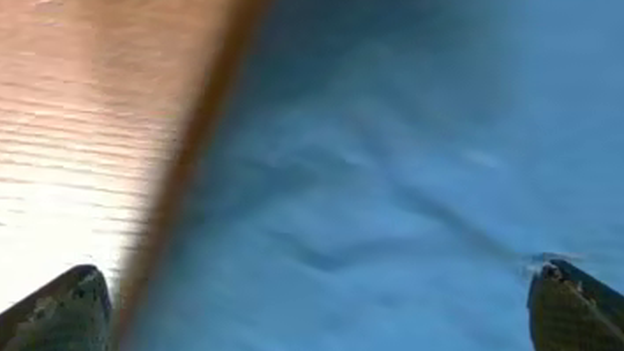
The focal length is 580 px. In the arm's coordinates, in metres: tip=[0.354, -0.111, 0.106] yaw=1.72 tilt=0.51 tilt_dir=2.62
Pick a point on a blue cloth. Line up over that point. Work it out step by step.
Blue cloth: pixel (519, 74)
Spot straight below the gripper: (212, 165)
Offset right in the picture ≈ 0.126 m
Offset up in the picture ≈ 0.033 m
Picture right, in the arm's axes = (cos(yaw), sin(yaw)) = (cos(1.72), sin(1.72)) = (-0.149, 0.989)
Picture up, in the arm's axes = (-sin(yaw), cos(yaw)) = (-0.989, -0.149)
Move = offset right × picture right + offset up × picture up = 0.126 × (-0.149, 0.989) + 0.033 × (-0.989, -0.149) = (-0.051, 0.120) m
Target = tip + move = (0.354, -0.111) + (-0.051, 0.120) = (0.303, 0.009) m
Length of the move = √((-0.051)² + 0.120²) = 0.130 m
Lined up before the move (within 0.02 m)? 0.130 ≥ 0.02, so no
